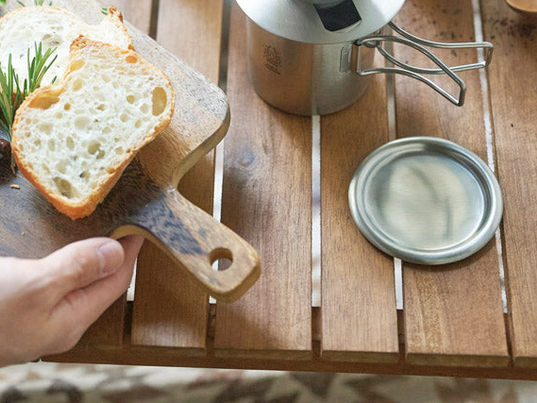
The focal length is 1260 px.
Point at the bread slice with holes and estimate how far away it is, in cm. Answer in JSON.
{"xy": [90, 125], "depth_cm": 70.1}
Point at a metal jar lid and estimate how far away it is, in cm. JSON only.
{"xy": [426, 199], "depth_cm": 72.6}
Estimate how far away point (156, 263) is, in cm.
71.8
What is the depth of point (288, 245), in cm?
71.8
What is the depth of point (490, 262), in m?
0.70
